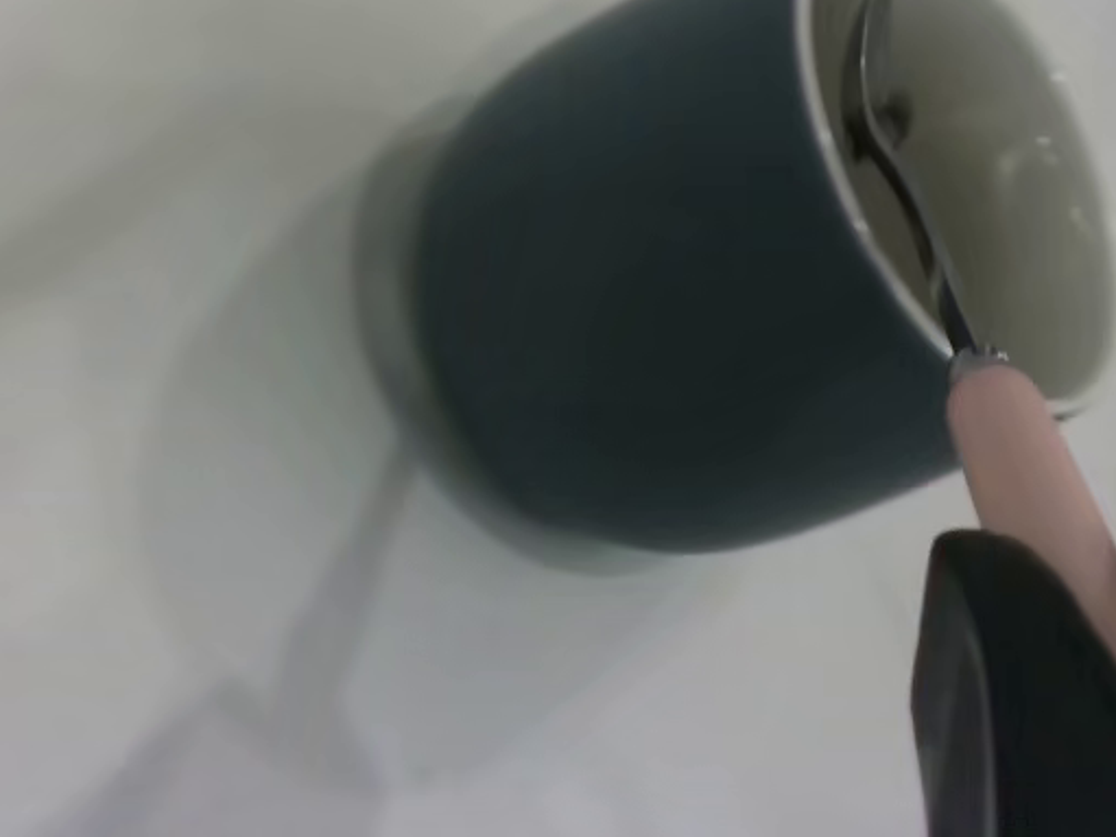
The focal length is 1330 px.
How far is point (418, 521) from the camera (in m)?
0.22
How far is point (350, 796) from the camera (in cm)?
19.9
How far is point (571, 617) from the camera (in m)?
0.24
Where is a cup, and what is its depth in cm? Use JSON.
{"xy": [682, 339], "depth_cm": 18.3}
